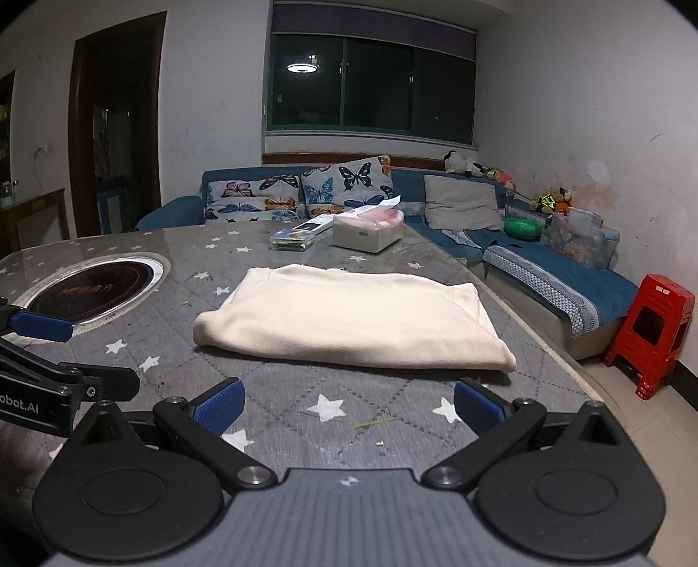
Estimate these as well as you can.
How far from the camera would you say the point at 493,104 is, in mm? approximately 2428 mm
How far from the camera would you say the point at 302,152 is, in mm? approximately 2282 mm
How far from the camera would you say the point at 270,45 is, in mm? approximately 2162 mm
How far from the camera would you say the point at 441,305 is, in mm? approximately 310 mm
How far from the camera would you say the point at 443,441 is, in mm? approximately 189 mm
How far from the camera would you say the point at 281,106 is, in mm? approximately 2465 mm
